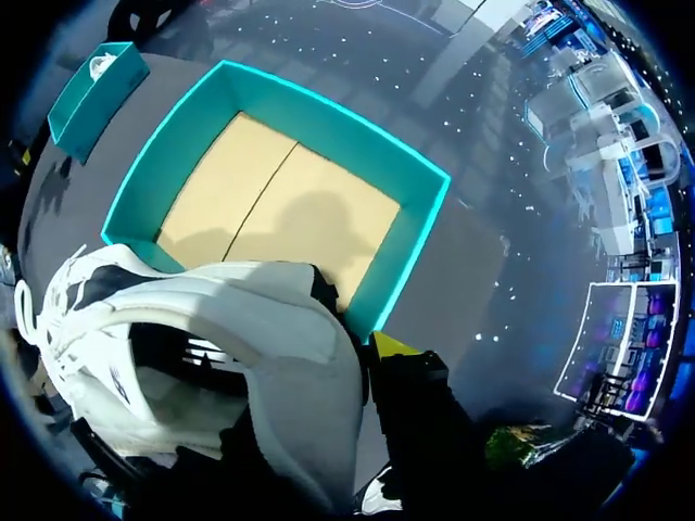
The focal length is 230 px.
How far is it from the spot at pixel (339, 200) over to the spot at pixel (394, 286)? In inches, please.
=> 7.3 inches.
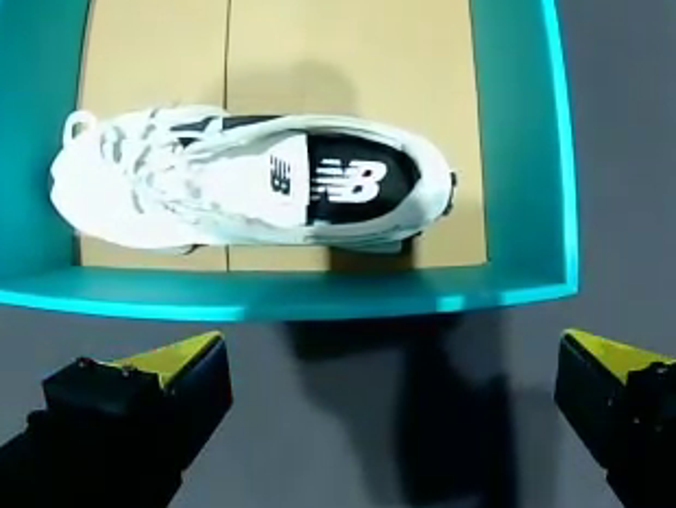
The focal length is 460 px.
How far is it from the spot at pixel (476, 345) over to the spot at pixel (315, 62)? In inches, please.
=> 10.8 inches.
